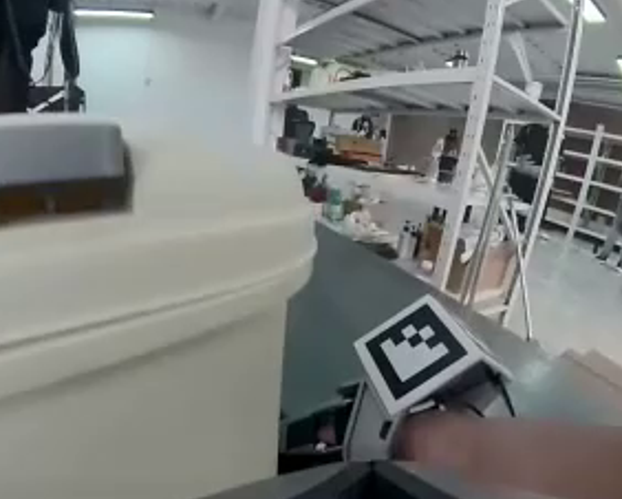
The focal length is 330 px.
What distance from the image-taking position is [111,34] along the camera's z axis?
4418 mm

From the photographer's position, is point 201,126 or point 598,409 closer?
point 598,409

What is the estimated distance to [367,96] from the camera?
177.7 cm

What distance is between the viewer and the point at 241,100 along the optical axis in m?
5.64

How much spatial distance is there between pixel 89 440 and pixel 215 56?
627.8 centimetres

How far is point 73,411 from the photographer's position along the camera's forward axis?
0.215 feet

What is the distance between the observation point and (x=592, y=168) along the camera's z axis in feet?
14.62

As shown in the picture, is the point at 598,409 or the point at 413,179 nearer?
the point at 598,409

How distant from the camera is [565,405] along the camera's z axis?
516 mm

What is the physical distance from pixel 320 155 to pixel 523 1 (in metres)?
1.21

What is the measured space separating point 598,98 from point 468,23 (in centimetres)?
535.6

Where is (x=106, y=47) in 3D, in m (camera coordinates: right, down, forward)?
(-3.112, -3.068, 4.460)

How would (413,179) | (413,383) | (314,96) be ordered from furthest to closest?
(314,96) → (413,179) → (413,383)

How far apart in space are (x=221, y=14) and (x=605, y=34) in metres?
5.38

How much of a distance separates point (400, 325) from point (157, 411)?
16.0cm

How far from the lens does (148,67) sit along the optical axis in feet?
15.95

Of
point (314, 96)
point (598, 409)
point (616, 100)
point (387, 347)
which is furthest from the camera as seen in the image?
point (616, 100)

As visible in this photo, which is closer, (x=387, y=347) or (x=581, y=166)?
(x=387, y=347)

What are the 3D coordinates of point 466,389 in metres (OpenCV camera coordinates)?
(0.100, 0.090, 0.187)

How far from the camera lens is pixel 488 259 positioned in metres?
1.33

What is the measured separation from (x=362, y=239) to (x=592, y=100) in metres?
6.03

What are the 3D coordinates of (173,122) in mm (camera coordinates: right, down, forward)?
(-2258, -2080, 5296)

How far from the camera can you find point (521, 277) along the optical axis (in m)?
1.26
